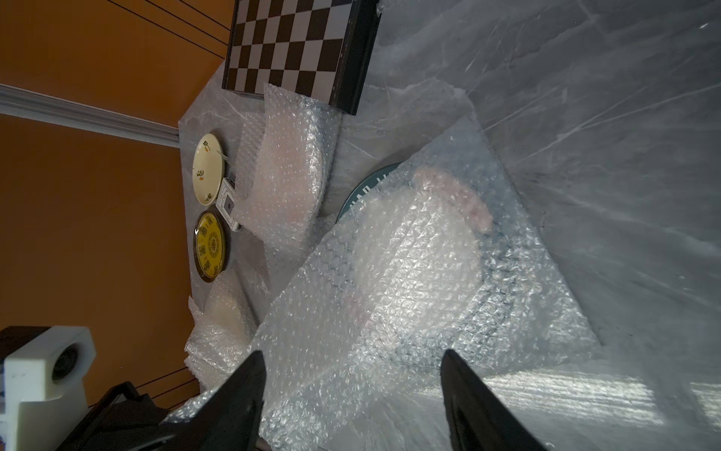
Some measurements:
The bubble wrap at pixel (x=289, y=158) is positioned to the gripper's left.
The up/down move of the end effector in its own frame that lines it up with the bubble wrap at pixel (x=289, y=158) is 0.5 cm up.
The fingertips would come level with the bubble wrap at pixel (x=289, y=158) after a forward move of 28.1 cm.
